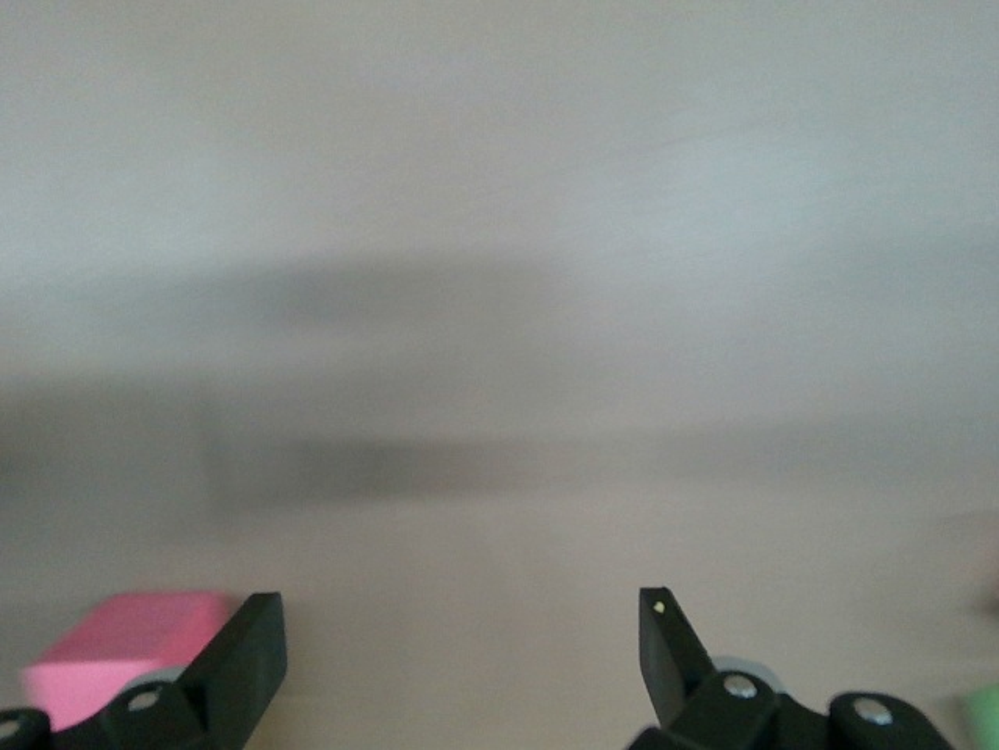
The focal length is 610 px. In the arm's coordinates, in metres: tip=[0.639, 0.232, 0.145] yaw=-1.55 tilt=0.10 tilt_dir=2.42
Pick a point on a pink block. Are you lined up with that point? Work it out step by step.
Pink block: pixel (136, 633)
Going straight down, the gripper lands at: (499, 439)
Error right in the picture ≈ -0.184 m
Error up in the picture ≈ -0.095 m
Picture right, in the arm's axes = (cos(yaw), sin(yaw)) = (cos(-1.55), sin(-1.55)) = (0.021, -1.000)
Picture up, in the arm's axes = (-sin(yaw), cos(yaw)) = (1.000, 0.021)
Move = error right × picture right + error up × picture up = -0.184 × (0.021, -1.000) + (-0.095) × (1.000, 0.021) = (-0.099, 0.182) m
Goal = tip + move = (0.639, 0.232) + (-0.099, 0.182) = (0.540, 0.414) m
Length of the move = √((-0.099)² + 0.182²) = 0.207 m
Lined up (within 0.02 m)? 0.207 ≥ 0.02, so no
